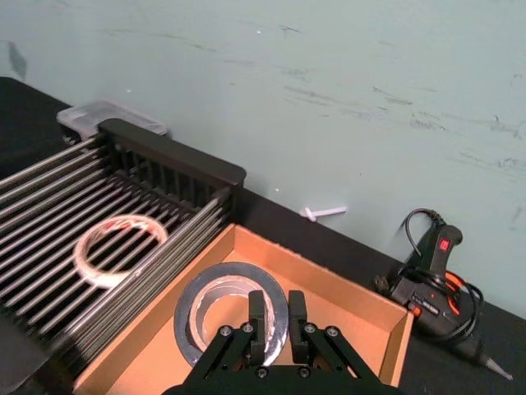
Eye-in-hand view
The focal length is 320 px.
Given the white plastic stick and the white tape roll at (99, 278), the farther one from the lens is the white plastic stick.
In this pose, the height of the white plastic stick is 3.4 cm.
